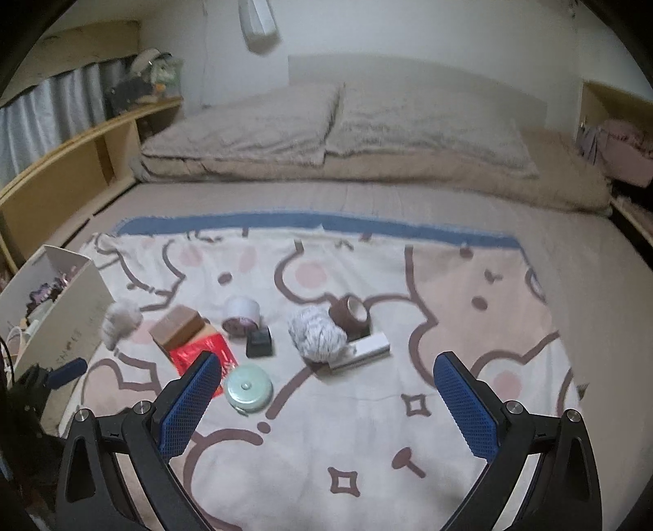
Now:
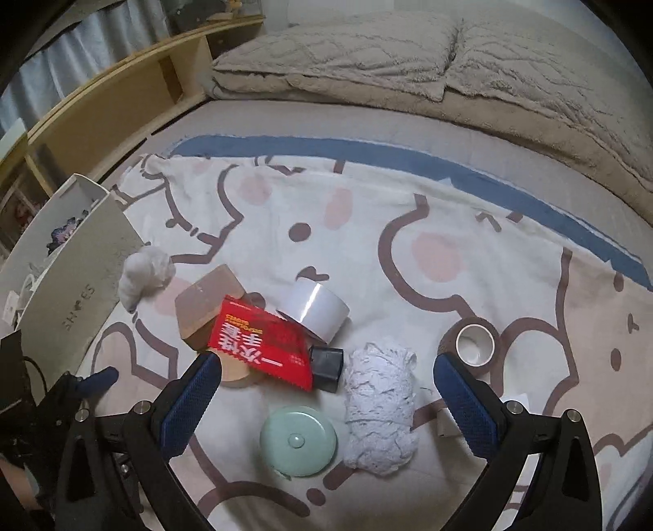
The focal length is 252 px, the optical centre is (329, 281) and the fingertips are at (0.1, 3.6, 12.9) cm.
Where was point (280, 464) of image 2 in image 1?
[238, 401]
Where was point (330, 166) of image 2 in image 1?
[239, 233]
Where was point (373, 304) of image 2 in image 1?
[275, 309]
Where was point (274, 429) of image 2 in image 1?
[230, 382]
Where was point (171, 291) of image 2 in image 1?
[143, 328]
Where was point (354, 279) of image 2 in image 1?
[261, 298]
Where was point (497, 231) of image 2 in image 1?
[351, 250]
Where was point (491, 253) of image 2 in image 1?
[345, 264]
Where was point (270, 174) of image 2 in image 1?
[200, 244]
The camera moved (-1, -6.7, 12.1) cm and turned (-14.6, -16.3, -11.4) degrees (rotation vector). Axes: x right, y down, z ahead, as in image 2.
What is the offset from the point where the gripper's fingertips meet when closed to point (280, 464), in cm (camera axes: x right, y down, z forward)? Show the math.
Match in image 1: (238, 401)
Lens distortion: too large to triangulate
Depth ≈ 12.5 cm
Right of the camera ≈ -3.1 cm
Down from the camera ≈ 11.5 cm
Offset = (right, down, depth) - fingertips = (-3.1, 11.5, 12.5) - (0.1, 3.6, 12.9) = (-3.2, 7.9, -0.4) cm
Is that point where the fingertips would close? no
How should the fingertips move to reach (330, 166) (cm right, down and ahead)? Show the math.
Match in image 1: (239, 233)
Lens distortion: too large to triangulate
Depth ≈ 26.5 cm
Right of the camera ≈ 0.1 cm
Down from the camera ≈ -12.9 cm
Offset = (right, down, depth) - fingertips = (0.1, -12.9, 26.5) - (0.1, 3.6, 12.9) = (0.0, -16.5, 13.6) cm
Is that point where the fingertips would close? no
